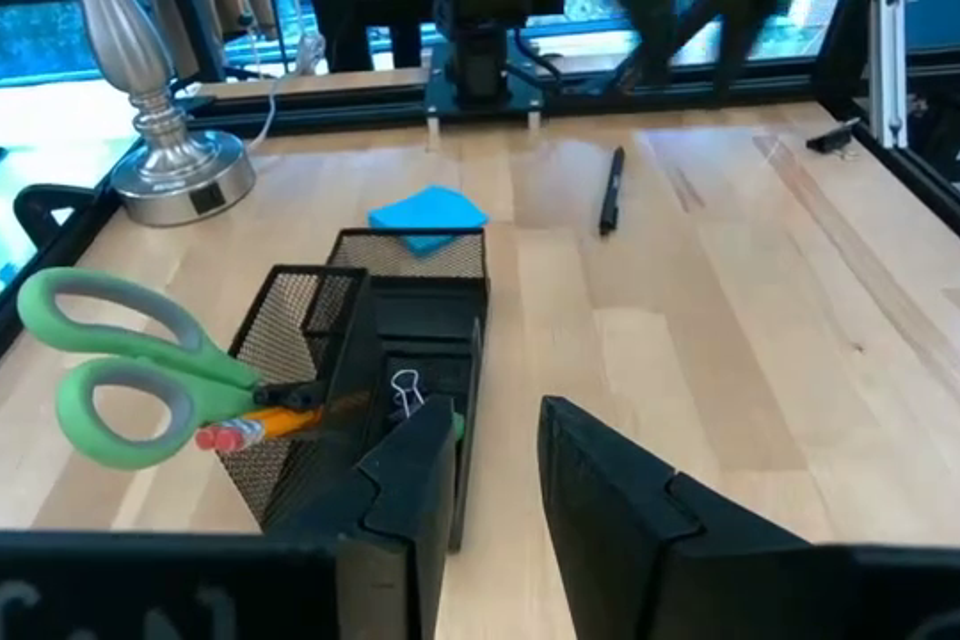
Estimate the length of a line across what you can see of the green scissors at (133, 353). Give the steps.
Physical size ~ 7.0 cm
Edges: (85, 270), (184, 443)
Apparent size = sqrt((184 - 85)**2 + (443 - 270)**2) = 199 px
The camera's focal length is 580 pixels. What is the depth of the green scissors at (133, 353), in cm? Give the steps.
Depth = focal length * physical size / apparent size = 580 * 7.0 / 199 = 20.4 cm
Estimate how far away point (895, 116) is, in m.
0.522
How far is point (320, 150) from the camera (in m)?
0.616
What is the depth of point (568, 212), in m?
0.491
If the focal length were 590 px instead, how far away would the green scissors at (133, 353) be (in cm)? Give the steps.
Depth = focal length * physical size / apparent size = 590 * 7.0 / 199 = 20.8 cm
